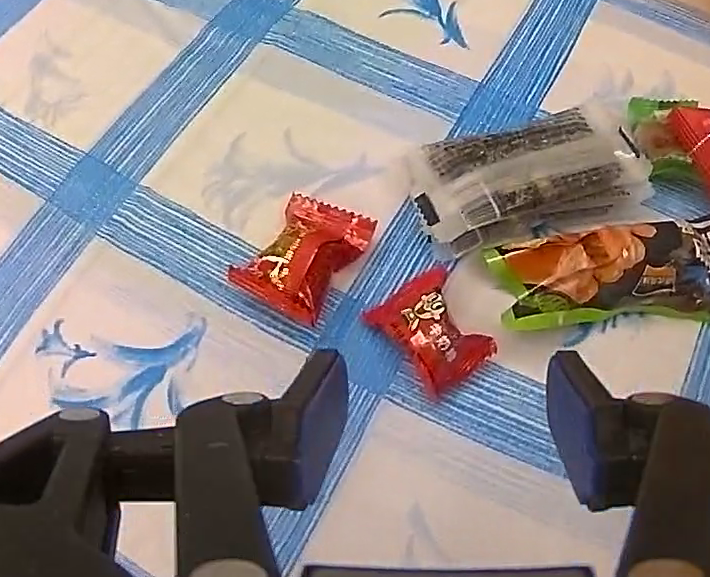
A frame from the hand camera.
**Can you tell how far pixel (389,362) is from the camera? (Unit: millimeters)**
242 mm

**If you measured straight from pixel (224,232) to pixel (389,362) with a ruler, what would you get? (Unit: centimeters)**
7.6 cm

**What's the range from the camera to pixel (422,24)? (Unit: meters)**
0.318 m

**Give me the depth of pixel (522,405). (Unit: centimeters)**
23.6 cm

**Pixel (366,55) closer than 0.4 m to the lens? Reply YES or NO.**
YES

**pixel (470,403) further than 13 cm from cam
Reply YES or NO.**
YES

